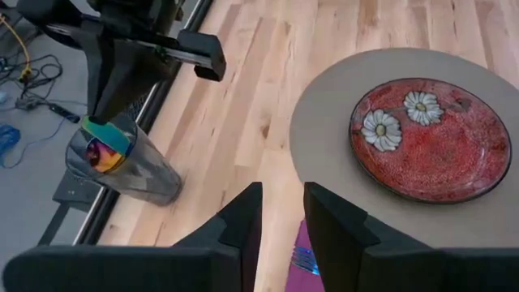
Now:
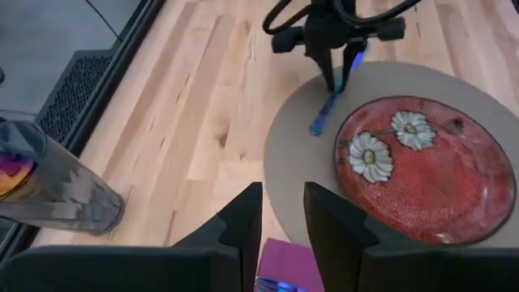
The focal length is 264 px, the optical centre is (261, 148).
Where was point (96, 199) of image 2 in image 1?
[163, 176]
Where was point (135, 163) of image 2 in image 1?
[190, 149]
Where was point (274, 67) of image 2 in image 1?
[312, 66]
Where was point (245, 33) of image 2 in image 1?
[285, 34]
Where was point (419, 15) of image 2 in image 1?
[456, 14]
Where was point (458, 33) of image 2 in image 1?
[499, 30]
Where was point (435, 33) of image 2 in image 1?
[474, 31]
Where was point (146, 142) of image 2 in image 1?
[198, 132]
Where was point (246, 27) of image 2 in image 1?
[285, 28]
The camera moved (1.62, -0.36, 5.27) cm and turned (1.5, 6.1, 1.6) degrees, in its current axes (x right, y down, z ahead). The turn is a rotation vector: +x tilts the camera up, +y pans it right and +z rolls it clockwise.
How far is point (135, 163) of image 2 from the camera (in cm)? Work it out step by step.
Same point in image 1: (190, 149)
Lens distortion: small
Without the rotation = (190, 149) rotated by (-1.5, -6.1, -1.6) degrees = (159, 159)
Parallax in x = 159 − 135 = 24 px
Pixels from centre = 159 − 261 = -102 px
Depth = (focal length × move right − pixels from centre × move ahead) / parallax = (264 × 1.62 − (-102) × 5.27) / 24 = (427.68 − (-537.54)) / 24 = 965.22 / 24 = 40.2 cm
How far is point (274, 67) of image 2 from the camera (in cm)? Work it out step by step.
Same point in image 1: (312, 66)
Lens distortion: small
Without the rotation = (312, 66) rotated by (-1.5, -6.1, -1.6) degrees = (281, 74)
Parallax in x = 281 − 274 = 7 px, too small to triangulate
Depth by eye ≈ 47.0 cm
